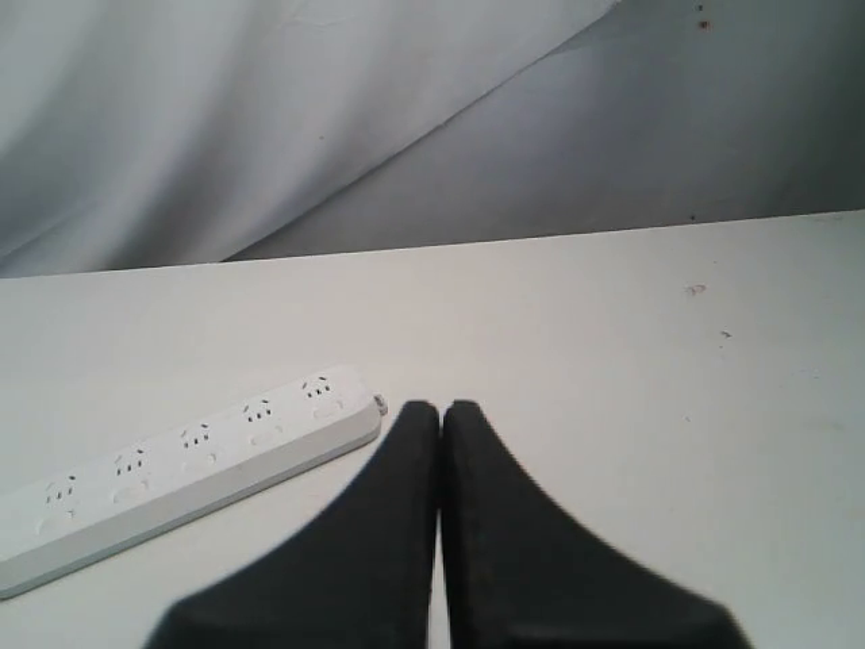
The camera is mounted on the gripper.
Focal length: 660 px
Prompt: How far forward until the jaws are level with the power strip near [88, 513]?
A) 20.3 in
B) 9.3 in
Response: B

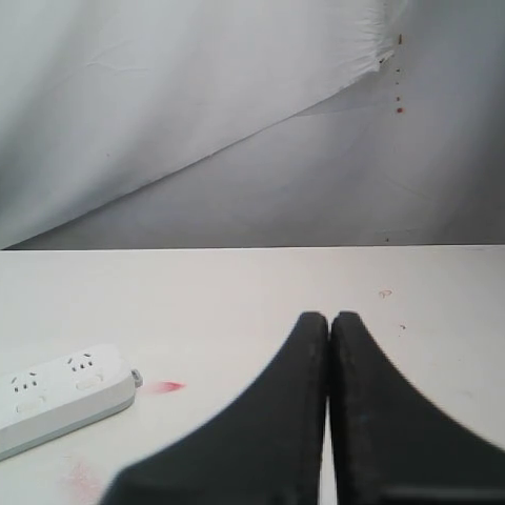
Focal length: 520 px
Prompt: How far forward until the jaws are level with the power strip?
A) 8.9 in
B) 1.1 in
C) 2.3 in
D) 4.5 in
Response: A

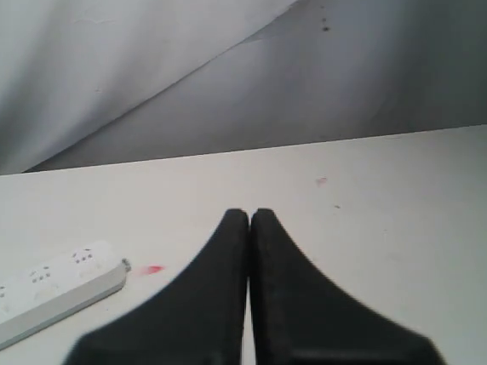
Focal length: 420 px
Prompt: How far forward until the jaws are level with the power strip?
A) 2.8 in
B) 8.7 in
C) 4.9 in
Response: B

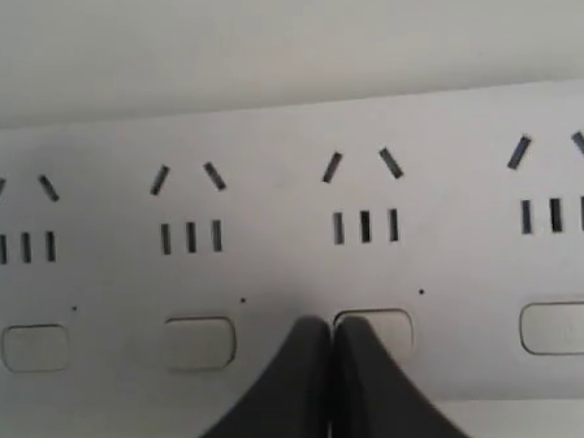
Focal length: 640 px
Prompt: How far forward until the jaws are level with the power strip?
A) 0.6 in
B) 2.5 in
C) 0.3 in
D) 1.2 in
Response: D

